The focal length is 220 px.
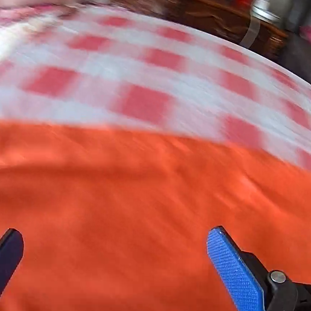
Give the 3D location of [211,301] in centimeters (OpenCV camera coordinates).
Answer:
(4.1, 9.2, 12.0)

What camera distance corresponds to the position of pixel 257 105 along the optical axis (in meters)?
0.269

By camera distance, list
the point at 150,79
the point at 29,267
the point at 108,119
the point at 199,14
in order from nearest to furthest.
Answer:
the point at 29,267 < the point at 108,119 < the point at 150,79 < the point at 199,14

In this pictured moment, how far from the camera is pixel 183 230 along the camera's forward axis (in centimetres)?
14.6

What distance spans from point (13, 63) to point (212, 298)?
1.104ft

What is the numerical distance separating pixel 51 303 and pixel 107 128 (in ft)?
0.458

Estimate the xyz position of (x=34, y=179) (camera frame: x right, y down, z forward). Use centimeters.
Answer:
(-8.8, 1.7, 14.6)

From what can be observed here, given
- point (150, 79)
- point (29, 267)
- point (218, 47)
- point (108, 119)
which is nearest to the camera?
point (29, 267)

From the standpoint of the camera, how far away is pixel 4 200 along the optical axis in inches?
5.18

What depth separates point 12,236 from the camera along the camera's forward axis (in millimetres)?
81

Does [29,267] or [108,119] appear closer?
[29,267]

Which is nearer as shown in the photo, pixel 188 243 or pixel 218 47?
pixel 188 243

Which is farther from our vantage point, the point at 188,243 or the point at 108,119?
the point at 108,119

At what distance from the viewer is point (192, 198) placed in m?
0.159

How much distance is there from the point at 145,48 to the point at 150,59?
0.033 metres

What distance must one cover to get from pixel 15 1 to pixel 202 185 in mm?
1068

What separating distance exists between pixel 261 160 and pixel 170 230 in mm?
104

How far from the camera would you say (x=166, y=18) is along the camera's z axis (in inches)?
33.77

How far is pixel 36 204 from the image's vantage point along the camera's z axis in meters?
0.136

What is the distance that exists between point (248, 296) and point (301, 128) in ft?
0.920

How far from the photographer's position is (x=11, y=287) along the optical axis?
0.102m

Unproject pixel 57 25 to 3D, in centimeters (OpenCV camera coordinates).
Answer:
(-16.3, -23.8, 32.4)

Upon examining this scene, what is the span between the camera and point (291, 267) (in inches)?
5.53
